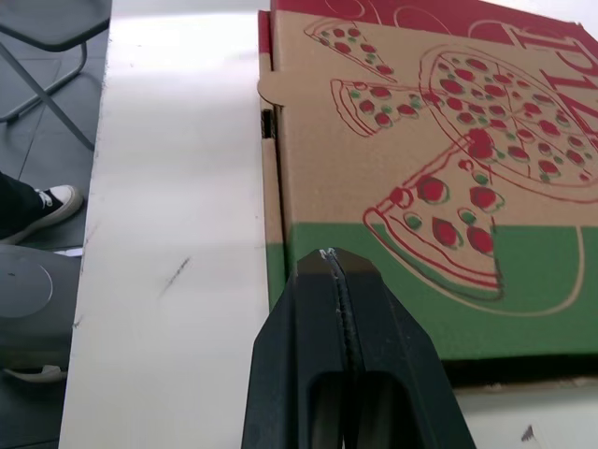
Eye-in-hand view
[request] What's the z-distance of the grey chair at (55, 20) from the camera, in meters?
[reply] Roughly 0.834 m from the viewpoint.
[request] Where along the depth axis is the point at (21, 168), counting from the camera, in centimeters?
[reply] It's about 108.7 cm away.
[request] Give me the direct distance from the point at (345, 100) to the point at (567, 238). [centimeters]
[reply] 9.9 cm or so.
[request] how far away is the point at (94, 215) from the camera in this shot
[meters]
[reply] Roughly 0.185 m from the viewpoint.
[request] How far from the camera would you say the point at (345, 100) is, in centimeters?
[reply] About 15.0 cm from the camera.
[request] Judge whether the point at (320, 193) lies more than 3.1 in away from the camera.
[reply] yes
